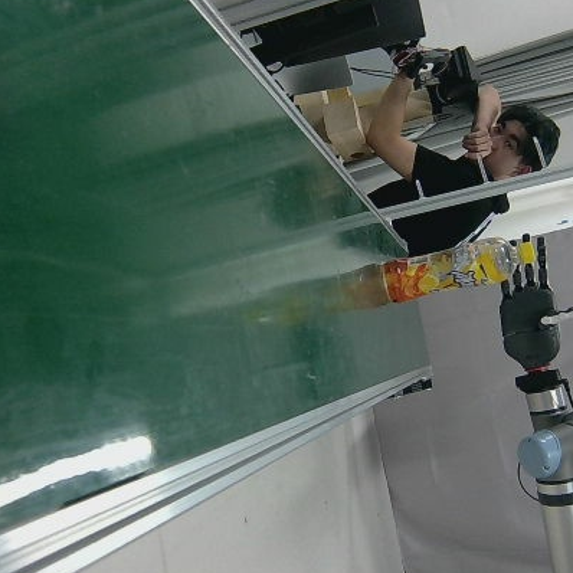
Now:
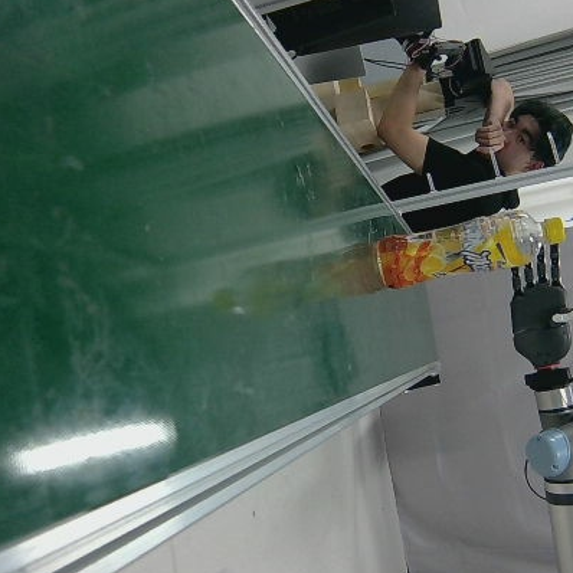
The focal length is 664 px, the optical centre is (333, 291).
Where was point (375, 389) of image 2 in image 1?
[364, 392]
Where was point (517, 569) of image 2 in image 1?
[513, 571]
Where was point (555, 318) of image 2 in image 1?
[543, 321]
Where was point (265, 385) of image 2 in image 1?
[244, 388]
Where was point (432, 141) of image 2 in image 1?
[421, 149]
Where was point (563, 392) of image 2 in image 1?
[554, 393]
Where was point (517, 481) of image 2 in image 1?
[511, 483]
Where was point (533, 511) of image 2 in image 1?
[527, 513]
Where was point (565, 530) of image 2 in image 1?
[557, 530]
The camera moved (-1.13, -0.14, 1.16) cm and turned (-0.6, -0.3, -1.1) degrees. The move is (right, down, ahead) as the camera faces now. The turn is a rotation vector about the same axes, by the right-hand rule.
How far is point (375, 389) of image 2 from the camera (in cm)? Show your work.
Match in image 1: (364, 392)
Lens distortion: small
With the camera's turn undone = (364, 392) rotated by (0.6, 0.3, 1.1) degrees = (366, 386)
Parallax in x = 366 - 375 = -9 px, too small to triangulate
Estimated depth ~ 67.2 cm
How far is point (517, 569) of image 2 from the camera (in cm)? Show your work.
Match in image 1: (513, 571)
Lens distortion: small
With the camera's turn undone = (513, 571) rotated by (0.6, 0.3, 1.1) degrees = (511, 567)
Parallax in x = 511 - 517 = -6 px, too small to triangulate
Estimated depth ~ 163.7 cm
